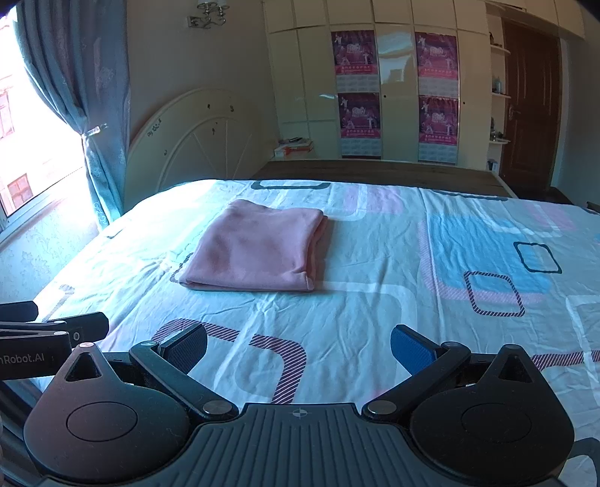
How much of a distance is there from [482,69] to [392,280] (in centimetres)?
269.8

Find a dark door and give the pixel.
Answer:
[533, 101]

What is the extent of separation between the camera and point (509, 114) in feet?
7.080

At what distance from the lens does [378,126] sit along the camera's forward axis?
236.9cm

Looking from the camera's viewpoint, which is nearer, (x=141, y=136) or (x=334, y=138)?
(x=141, y=136)

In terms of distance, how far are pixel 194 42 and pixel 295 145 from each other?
1434 millimetres

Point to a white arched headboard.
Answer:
[195,139]

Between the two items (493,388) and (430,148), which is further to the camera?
(430,148)

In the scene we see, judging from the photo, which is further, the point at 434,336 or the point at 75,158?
the point at 75,158

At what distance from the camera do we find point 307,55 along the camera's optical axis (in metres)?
2.110

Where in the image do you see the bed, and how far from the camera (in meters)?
(488,240), 0.467 meters

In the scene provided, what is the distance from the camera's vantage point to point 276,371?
12.08 inches

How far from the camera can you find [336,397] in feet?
0.893

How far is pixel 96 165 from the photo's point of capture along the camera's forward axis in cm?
69.7

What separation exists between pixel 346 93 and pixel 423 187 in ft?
4.323

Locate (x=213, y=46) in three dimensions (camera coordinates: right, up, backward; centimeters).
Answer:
(-56.9, 141.3, -139.2)

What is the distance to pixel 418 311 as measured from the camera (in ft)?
1.152

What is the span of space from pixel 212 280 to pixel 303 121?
2.539 meters

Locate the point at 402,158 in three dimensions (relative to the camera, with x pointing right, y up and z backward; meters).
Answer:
(1.005, 0.985, -2.482)

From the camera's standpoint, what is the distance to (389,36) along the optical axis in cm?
180.9
